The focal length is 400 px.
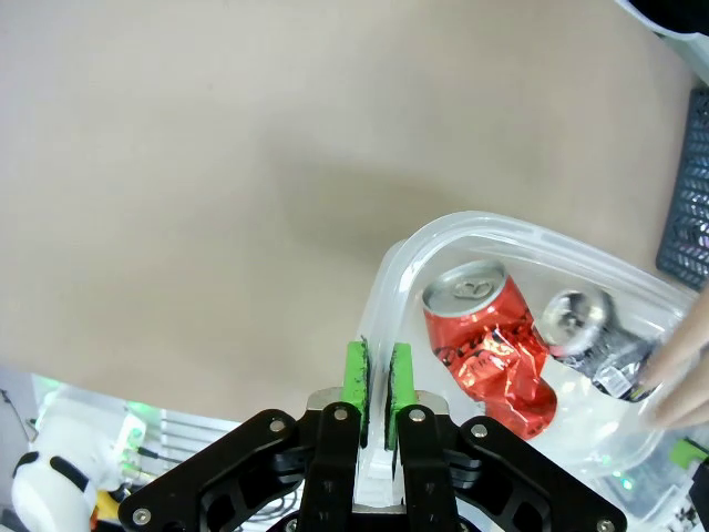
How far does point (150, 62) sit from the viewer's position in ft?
0.951

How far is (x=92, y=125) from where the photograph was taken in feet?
0.974

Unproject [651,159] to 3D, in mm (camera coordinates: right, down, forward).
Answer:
(382, -145, 401)

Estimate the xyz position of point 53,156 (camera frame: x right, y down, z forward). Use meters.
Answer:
(-0.288, -0.110, 0.297)

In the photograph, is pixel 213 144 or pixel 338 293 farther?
pixel 338 293

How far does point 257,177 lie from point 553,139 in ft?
0.991

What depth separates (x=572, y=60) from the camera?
0.347m

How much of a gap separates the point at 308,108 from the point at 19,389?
2.070 feet

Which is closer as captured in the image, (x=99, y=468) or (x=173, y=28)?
(x=173, y=28)

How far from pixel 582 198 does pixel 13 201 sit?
0.615 m

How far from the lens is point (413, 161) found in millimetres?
359

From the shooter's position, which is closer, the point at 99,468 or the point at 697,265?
the point at 697,265

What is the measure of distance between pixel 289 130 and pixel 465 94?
168mm

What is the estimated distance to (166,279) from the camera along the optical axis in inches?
14.01

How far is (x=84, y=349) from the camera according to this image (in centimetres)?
36.2

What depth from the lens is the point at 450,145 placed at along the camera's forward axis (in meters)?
0.359

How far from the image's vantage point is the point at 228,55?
0.991 feet
